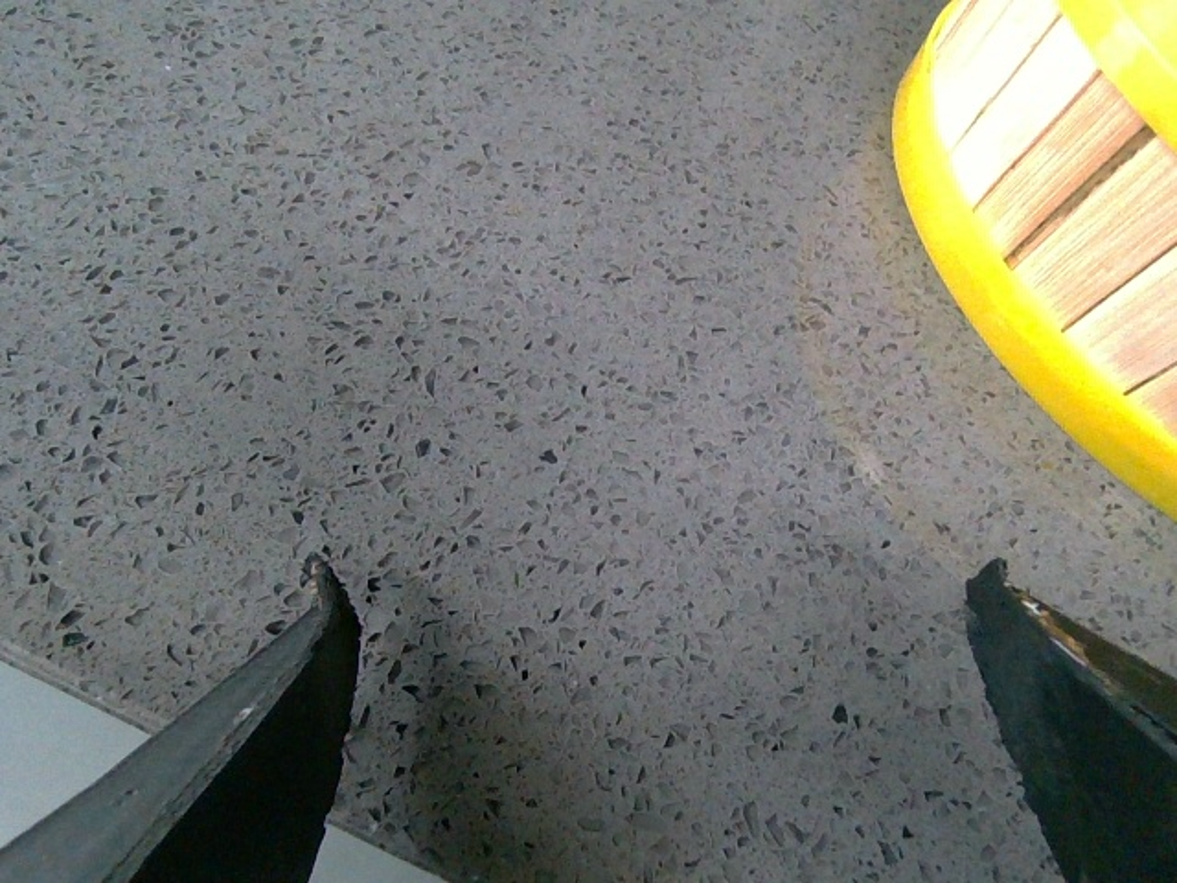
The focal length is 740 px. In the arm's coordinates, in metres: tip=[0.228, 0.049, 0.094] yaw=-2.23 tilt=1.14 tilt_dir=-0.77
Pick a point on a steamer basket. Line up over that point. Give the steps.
Steamer basket: at (1036, 109)
Where the gripper would land: (610, 657)
Error right in the picture ≈ 0.080 m
Error up in the picture ≈ 0.107 m
Picture right, in the arm's axes = (cos(yaw), sin(yaw)) = (cos(-2.23), sin(-2.23)) = (-0.612, -0.790)
Picture up, in the arm's axes = (-sin(yaw), cos(yaw)) = (0.790, -0.612)
Move = error right × picture right + error up × picture up = 0.080 × (-0.612, -0.790) + 0.107 × (0.790, -0.612) = (0.036, -0.129) m
Target = tip + move = (0.228, 0.049) + (0.036, -0.129) = (0.264, -0.080) m
Distance to move = √(0.036² + (-0.129)²) = 0.134 m
Lined up already (within 0.02 m)? 0.134 ≥ 0.02, so no
